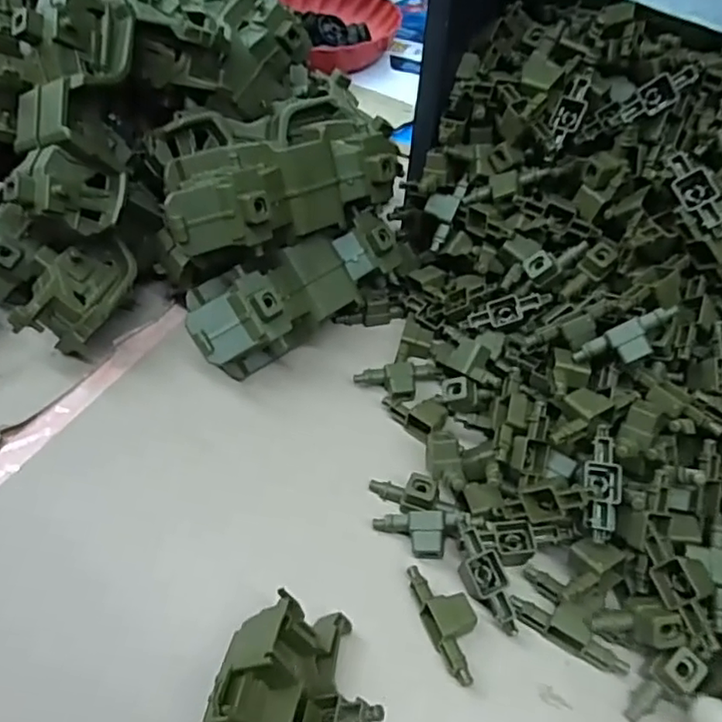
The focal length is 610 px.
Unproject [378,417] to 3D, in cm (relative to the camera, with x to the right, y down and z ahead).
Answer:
(1.3, 4.2, 45.4)

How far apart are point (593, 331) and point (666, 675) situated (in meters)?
0.204

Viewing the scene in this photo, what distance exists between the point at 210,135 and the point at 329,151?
4.32 inches

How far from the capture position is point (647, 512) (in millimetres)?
344

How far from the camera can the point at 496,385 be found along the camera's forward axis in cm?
41.8

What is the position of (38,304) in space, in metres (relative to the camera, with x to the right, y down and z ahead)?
(-0.231, -0.040, 0.438)

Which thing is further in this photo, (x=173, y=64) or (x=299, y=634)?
(x=173, y=64)

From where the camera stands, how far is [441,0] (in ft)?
1.383

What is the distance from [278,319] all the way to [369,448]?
114mm

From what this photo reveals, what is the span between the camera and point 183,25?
458 mm

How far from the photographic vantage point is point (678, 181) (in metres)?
0.391

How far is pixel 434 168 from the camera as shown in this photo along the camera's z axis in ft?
1.608

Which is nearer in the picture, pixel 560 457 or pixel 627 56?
pixel 560 457

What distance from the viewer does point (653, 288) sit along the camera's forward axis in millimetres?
395

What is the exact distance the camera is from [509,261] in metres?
0.470

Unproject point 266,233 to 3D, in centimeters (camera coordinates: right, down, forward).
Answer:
(-6.5, -8.9, 42.5)

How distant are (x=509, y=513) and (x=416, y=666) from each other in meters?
0.104

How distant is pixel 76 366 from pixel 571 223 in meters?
0.396

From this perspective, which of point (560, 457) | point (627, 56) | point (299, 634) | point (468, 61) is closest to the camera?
point (299, 634)

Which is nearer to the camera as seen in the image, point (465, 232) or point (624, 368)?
point (624, 368)

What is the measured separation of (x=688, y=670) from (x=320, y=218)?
364 millimetres

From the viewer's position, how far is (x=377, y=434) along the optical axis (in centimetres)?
44.3

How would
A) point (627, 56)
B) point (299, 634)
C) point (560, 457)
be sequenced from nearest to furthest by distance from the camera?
point (299, 634), point (560, 457), point (627, 56)
